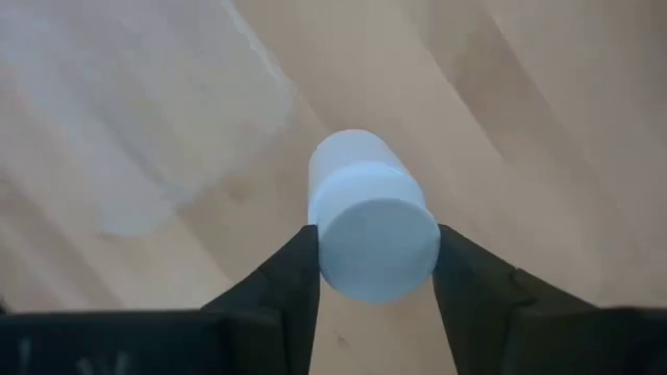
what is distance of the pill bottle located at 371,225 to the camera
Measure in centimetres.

Estimated at 9.6 cm.

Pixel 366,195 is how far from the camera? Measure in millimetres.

I'd say 96 mm.

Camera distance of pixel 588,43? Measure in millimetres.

Estimated at 248 mm.

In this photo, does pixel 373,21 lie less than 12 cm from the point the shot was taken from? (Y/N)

N

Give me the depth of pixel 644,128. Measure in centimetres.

The depth is 25.3 cm.

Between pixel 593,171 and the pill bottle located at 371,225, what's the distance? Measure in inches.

Roughly 10.1 in in a straight line.

